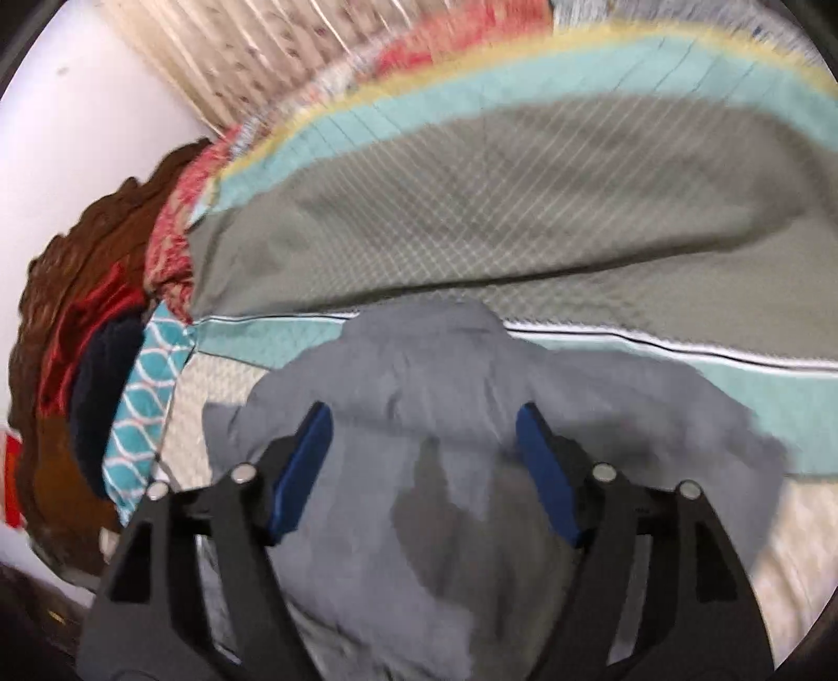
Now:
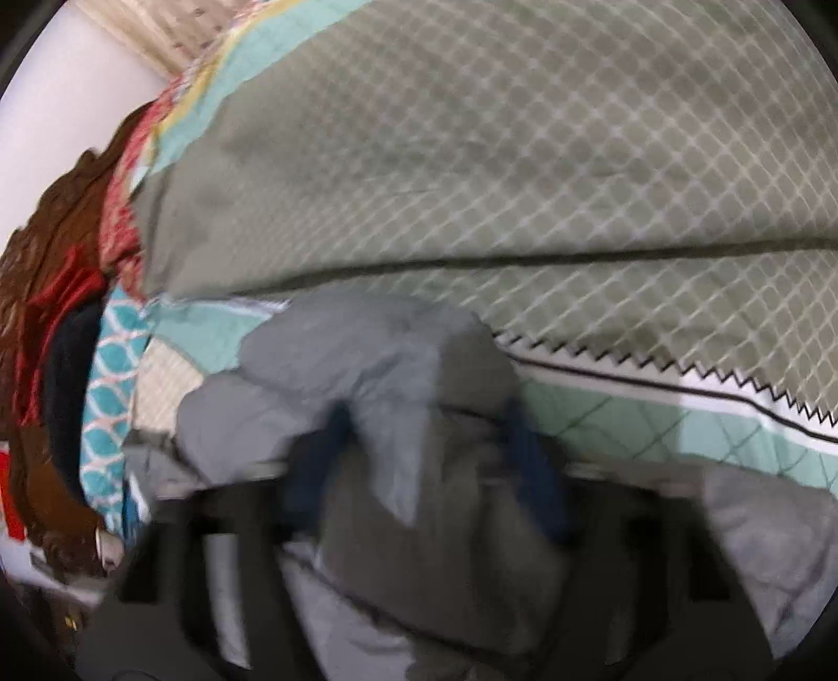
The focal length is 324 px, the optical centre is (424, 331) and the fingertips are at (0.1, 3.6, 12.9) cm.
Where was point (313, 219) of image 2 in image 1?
[381, 259]
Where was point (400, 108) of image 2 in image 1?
[436, 201]
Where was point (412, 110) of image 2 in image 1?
[443, 203]
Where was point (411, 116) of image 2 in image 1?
[442, 206]
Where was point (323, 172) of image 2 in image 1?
[388, 232]
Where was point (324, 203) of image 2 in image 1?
[387, 250]
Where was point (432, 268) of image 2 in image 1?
[451, 287]
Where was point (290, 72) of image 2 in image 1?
[363, 163]
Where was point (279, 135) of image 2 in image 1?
[355, 204]
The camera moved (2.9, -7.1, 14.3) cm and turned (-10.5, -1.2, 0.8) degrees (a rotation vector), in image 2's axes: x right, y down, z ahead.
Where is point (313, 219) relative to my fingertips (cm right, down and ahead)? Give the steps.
In image 1: (381, 259)
Lens distortion: too large to triangulate
Depth by eye ≈ 19.5 cm
Right of the camera ≈ -7.2 cm
Down from the camera ≈ -7.3 cm
Offset = (right, down, depth) − fingertips = (-7.2, -7.3, 19.5) − (0.1, 3.6, 12.9) = (-7.3, -10.9, 6.6) cm
Between the fingers? no
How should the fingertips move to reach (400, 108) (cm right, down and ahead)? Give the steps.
In image 1: (436, 201)
Lens distortion: too large to triangulate
Depth by eye ≈ 14.2 cm
Right of the camera ≈ -1.2 cm
Down from the camera ≈ -11.9 cm
Offset = (right, down, depth) − fingertips = (-1.2, -11.9, 14.2) − (0.1, 3.6, 12.9) = (-1.3, -15.5, 1.3) cm
Between the fingers? no
